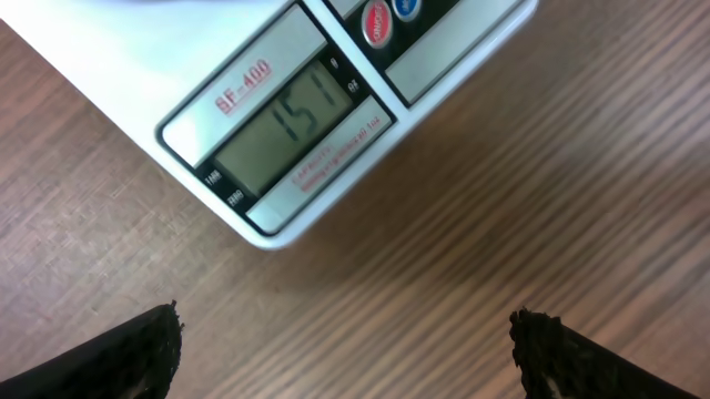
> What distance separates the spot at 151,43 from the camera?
11.4 cm.
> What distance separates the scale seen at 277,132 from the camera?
12.9 cm.
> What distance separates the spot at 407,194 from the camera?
16.1 cm.
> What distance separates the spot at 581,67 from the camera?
16.2 cm.
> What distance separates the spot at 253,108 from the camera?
12.5 cm.
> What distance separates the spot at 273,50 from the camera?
12.2 cm.
